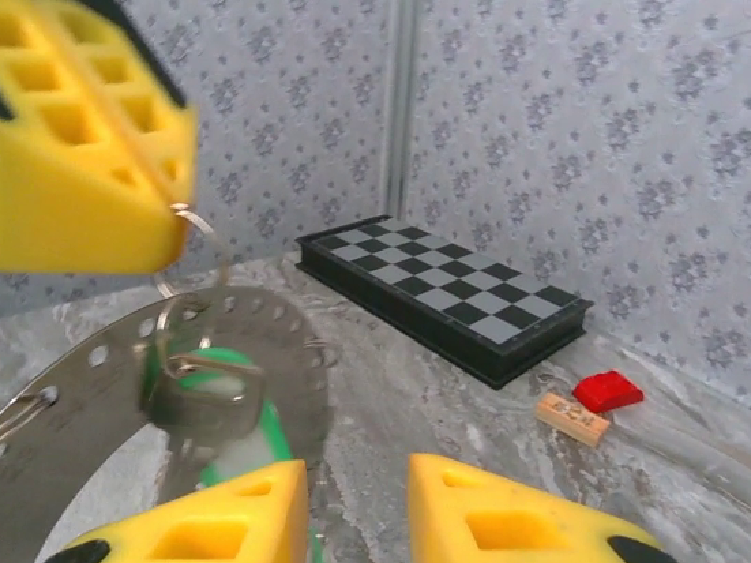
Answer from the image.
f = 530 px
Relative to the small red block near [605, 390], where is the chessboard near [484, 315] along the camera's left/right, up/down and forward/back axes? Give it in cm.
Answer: Left 9.9 cm / up 6.8 cm / forward 7.6 cm
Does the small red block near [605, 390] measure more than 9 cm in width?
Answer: No
